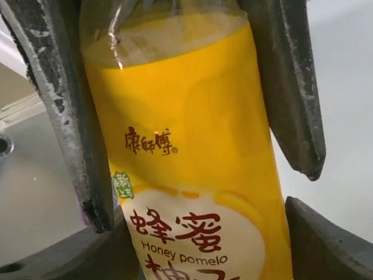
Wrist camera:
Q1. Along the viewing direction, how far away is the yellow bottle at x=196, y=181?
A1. 96 mm

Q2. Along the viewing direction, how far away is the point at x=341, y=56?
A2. 508 mm

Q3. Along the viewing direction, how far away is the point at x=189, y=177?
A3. 96 mm

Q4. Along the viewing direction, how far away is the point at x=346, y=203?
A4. 376 mm

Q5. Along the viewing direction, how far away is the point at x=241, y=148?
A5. 97 mm

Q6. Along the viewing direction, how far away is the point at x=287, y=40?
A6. 84 mm

